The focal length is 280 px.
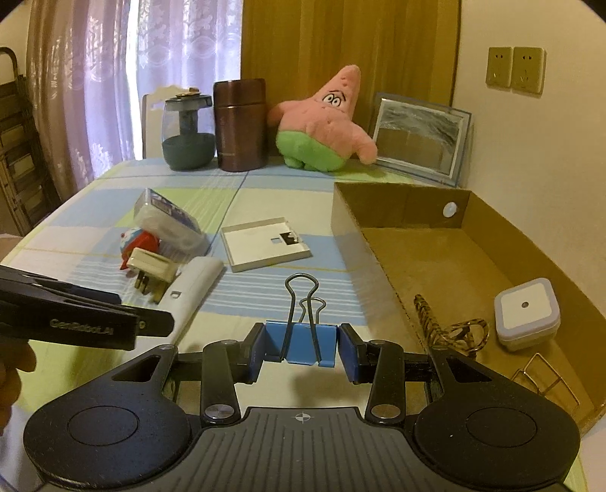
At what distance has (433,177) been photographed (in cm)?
52.6

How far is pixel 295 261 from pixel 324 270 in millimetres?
34

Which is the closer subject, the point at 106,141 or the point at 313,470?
the point at 313,470

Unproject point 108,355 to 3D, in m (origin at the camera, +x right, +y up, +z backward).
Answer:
(-0.162, -0.079, -0.187)

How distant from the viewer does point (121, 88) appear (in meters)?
1.114

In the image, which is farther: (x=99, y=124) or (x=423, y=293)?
(x=99, y=124)

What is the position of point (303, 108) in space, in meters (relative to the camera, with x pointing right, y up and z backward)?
(0.002, 0.296, -0.490)

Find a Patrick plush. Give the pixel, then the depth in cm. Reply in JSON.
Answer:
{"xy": [326, 125], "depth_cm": 47.3}

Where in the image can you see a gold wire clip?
[545,382]

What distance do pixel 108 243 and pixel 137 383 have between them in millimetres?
341

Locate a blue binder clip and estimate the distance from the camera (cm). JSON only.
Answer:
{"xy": [301, 343], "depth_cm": 12.6}

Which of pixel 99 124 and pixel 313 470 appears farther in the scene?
pixel 99 124

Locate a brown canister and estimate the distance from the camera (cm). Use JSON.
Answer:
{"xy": [239, 125], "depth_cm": 49.5}

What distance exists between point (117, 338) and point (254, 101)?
1.650ft

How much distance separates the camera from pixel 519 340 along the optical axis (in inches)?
7.18

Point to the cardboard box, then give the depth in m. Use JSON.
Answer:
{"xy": [428, 265], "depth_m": 0.303}

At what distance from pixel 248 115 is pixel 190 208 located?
228mm

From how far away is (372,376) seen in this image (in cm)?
9.2

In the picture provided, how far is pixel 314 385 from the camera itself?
0.611 feet

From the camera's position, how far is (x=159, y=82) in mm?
1146

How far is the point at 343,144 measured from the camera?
19.43 inches

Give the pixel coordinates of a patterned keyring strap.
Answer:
(451,329)

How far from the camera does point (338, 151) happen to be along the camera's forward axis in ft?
1.638
